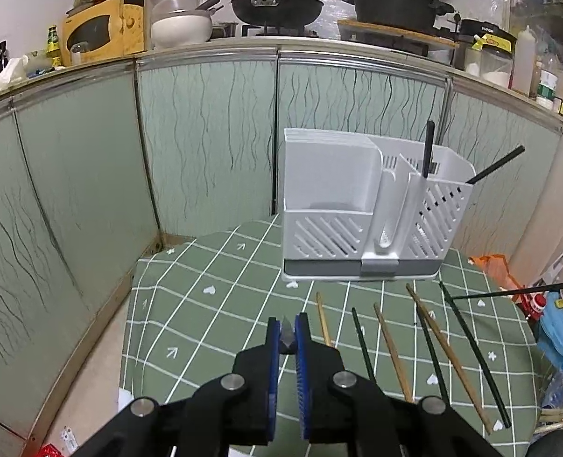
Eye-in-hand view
Q: Does the table located at <200, 315> lie beyond 18 cm of the camera?
A: Yes.
Q: So which is further, pixel <467, 287> or pixel <82, 415>? Answer in a sentence.
A: Pixel <82, 415> is the farther one.
Q: Where along the depth axis is pixel <466, 54>, counting from the camera? Give it in centimetres. Answer in a sentence.
A: Pixel <466, 54> sits about 65.0 cm away.
Q: Given pixel <57, 288> and pixel <414, 209>, return the one closer to the camera. Tell me briefly.
A: Going with pixel <414, 209>.
Q: Pixel <393, 282> vs pixel <213, 352>: is the first one farther from the camera?
A: Yes.
Q: Find the distance between pixel <393, 282> and the table located at <200, 315>. Give it in centimetres. Tell me briefly.
A: approx 26.9 cm
Q: Measure the straight-line distance from pixel <466, 54> to pixel <82, 415>. Give it in centimetres. Tell me briefly.
A: Approximately 158.5 cm.
